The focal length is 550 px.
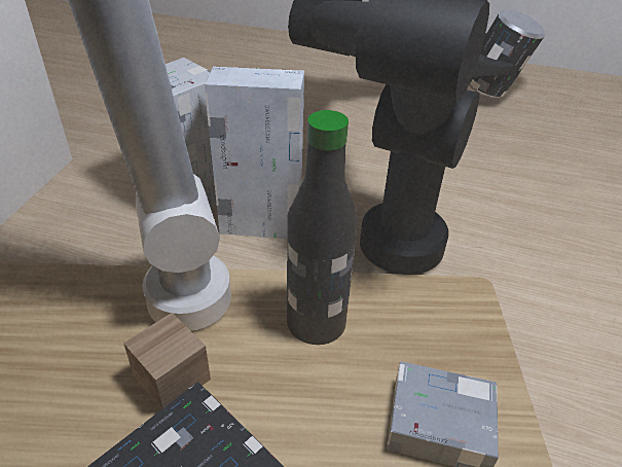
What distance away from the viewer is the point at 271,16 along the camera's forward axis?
1126 mm

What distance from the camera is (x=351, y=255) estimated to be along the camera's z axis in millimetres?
483

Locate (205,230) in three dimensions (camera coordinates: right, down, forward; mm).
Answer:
(-92, -2, 478)

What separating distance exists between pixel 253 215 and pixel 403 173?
182 mm

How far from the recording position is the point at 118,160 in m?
0.77

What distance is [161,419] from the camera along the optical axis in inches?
18.20

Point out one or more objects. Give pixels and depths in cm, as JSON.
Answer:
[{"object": "block", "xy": [168, 359], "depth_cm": 46.2}, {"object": "can", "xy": [508, 47], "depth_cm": 82.3}, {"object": "box", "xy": [255, 147], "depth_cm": 57.5}, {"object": "bottle", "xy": [321, 236], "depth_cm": 45.0}]

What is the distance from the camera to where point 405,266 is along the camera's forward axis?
1.989ft

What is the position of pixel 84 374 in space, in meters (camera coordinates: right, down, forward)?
(-0.211, 0.132, 0.506)

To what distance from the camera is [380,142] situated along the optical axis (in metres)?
0.54

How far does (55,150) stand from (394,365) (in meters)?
0.53

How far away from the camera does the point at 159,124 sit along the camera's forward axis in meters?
0.41

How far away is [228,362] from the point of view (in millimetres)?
523

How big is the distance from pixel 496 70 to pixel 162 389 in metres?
0.65

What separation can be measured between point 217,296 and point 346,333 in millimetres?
134
